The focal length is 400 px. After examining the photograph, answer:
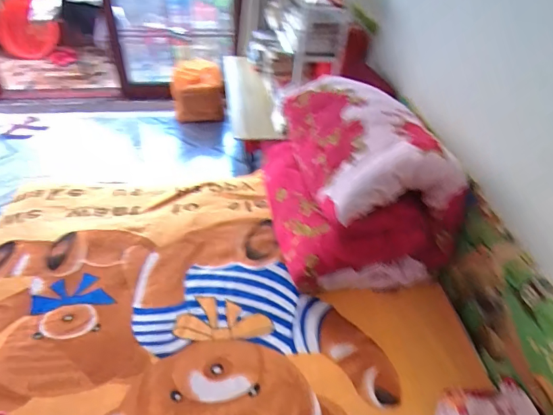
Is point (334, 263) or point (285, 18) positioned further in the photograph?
point (285, 18)

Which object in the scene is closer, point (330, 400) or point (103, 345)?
point (330, 400)

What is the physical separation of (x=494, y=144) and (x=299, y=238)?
118.2cm

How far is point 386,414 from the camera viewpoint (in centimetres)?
93.9

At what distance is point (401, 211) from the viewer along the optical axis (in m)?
1.141

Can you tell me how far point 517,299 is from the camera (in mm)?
985

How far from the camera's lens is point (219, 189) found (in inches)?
63.05

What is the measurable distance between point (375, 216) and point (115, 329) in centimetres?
79.6

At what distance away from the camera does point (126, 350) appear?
106.2 centimetres

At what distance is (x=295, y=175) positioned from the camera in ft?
4.561

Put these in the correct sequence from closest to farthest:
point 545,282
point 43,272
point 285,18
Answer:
point 545,282, point 43,272, point 285,18

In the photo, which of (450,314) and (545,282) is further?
(450,314)

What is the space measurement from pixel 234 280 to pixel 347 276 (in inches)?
13.81

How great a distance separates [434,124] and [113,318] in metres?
1.544

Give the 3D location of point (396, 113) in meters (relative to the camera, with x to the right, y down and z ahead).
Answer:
(0.374, -0.294, 1.242)

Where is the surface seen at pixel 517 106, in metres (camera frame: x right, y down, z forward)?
(1.078, -0.452, 1.780)

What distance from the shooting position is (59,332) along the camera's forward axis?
109.0 cm

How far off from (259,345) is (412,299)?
0.485 meters

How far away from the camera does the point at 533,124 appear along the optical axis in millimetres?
1802

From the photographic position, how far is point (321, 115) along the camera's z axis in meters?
1.262

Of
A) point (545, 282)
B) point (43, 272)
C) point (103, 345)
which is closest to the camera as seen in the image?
point (545, 282)

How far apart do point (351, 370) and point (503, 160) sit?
135.1 centimetres

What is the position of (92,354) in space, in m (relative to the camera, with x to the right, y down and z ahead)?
(-0.487, 0.389, 1.051)
